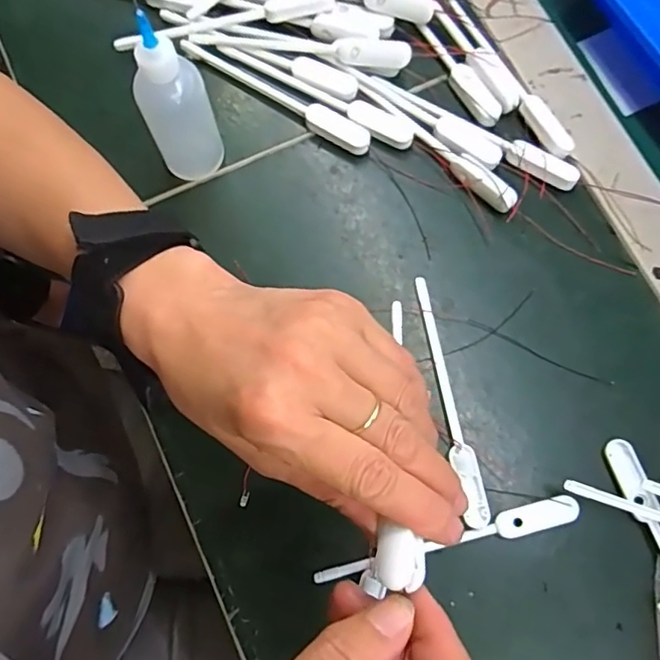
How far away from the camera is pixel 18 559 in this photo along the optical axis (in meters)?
0.262

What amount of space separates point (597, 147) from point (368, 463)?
27.8cm

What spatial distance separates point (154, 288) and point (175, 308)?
0.016m

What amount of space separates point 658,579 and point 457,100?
303 millimetres

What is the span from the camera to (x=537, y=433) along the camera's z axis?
322mm

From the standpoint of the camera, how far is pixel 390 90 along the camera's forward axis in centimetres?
38.2

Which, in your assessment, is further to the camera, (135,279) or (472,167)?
(472,167)

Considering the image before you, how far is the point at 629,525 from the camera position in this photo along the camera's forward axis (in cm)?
29.9

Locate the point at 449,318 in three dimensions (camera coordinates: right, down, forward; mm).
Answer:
(71, -6, 342)

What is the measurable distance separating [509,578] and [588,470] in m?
0.074

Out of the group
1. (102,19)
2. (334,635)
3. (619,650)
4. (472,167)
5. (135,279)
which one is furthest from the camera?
(102,19)

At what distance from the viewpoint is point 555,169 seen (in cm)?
35.9

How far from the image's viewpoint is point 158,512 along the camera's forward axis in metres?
0.455

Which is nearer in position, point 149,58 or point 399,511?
point 399,511

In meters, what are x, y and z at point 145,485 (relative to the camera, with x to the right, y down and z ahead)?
(-0.151, 0.128, 0.458)

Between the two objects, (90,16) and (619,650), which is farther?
(90,16)

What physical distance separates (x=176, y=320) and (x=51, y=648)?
19.4 centimetres

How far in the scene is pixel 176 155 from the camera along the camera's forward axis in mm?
365

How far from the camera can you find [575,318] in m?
0.340

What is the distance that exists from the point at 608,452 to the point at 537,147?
0.187m

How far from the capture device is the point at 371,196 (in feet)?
1.207

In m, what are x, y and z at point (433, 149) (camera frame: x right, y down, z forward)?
(0.064, -0.110, 0.369)

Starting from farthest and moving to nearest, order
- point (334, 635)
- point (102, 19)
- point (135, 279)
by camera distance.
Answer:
point (102, 19) > point (135, 279) > point (334, 635)
